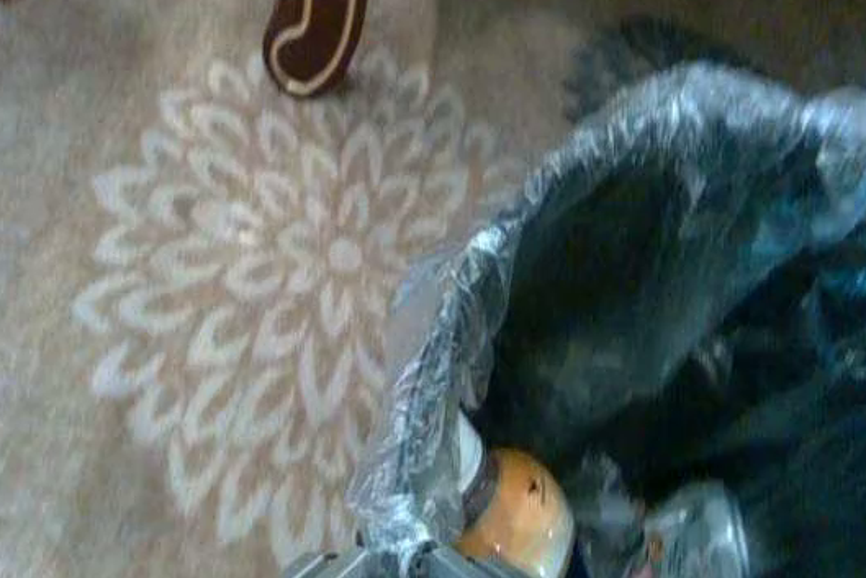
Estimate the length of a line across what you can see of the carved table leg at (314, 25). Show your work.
Real size ≈ 9.5 cm
Opposite edges: (272, 14), (357, 38)
Size in pixels = √((357 - 272)² + (38 - 14)²) = 88 px
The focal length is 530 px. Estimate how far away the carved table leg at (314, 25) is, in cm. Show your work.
Distance from the camera = focal length · real size / size in pixels = 530 · 9.5 / 88 = 57.2 cm
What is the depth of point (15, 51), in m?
0.540
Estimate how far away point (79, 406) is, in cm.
42.6
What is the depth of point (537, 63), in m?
0.677
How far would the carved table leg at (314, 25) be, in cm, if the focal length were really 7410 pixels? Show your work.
Distance from the camera = focal length · real size / size in pixels = 7410 · 9.5 / 88 = 799.9 cm
